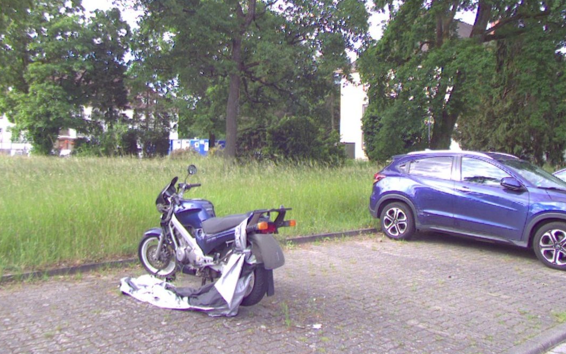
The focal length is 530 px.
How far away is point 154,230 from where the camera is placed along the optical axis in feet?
20.0

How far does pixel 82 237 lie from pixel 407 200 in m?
5.72

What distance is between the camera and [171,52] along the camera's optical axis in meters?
24.6

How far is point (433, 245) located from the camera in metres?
9.16

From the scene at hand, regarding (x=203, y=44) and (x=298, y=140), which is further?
(x=298, y=140)

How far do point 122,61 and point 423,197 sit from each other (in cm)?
4673

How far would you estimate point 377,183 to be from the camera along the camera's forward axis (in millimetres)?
10090

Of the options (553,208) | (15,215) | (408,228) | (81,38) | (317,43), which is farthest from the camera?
(81,38)

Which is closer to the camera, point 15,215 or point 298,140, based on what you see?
point 15,215

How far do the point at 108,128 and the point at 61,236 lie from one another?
40166 mm

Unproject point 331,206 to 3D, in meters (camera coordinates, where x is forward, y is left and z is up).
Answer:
(10.80, -0.95, -0.56)

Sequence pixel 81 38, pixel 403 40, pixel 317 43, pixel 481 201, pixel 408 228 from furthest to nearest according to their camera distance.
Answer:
pixel 81 38, pixel 403 40, pixel 317 43, pixel 408 228, pixel 481 201

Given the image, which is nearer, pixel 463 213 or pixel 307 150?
pixel 463 213

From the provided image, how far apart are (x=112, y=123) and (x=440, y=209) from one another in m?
40.7

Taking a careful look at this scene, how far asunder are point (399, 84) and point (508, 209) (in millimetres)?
29772

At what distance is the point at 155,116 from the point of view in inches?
1851

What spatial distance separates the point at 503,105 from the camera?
45.6 meters

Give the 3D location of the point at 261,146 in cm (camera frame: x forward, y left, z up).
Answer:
(3595, 146, 197)

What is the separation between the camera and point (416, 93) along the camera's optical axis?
1094 inches

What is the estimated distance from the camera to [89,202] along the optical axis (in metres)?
7.25

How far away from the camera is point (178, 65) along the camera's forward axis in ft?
78.2

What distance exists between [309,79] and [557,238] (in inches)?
932

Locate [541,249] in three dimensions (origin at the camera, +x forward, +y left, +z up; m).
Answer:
(8.10, -3.67, -0.99)
